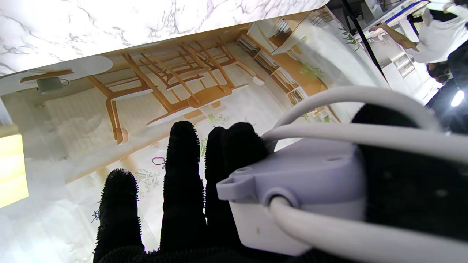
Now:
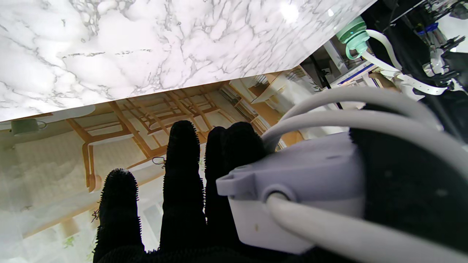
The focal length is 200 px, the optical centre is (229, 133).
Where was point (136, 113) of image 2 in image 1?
[153, 68]
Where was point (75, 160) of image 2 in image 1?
[101, 114]
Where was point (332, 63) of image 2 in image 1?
[365, 6]
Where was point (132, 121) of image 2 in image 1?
[150, 76]
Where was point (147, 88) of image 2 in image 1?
[163, 32]
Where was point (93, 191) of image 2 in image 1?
[122, 143]
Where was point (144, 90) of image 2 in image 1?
[159, 34]
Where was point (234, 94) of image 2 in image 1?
[252, 45]
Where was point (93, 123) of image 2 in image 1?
[113, 79]
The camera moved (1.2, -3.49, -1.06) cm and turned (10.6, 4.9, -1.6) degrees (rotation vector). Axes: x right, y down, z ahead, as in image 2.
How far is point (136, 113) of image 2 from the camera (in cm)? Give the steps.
Match in image 1: (153, 68)
Lens distortion: small
With the camera's turn undone = (153, 68) rotated by (-10.6, -4.9, 1.6) degrees = (138, 103)
Disparity in y = 103 - 113 = -10 px
Pixels from centre = 103 - 133 = -30 px
Depth = (focal length * move down - pixels from centre * move ahead) / disparity = (200 * (-3.49) - (-30) * (-1.06)) / (-10) = (-698 - 31.8) / (-10) = -729.8 / (-10) = 73.0 cm
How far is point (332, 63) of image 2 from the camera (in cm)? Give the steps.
Match in image 1: (365, 6)
Lens distortion: small
With the camera's turn undone = (365, 6) rotated by (-10.6, -4.9, 1.6) degrees = (334, 61)
Disparity in x = 334 - 332 = 2 px, too small to triangulate
Estimated depth: about 227.0 cm
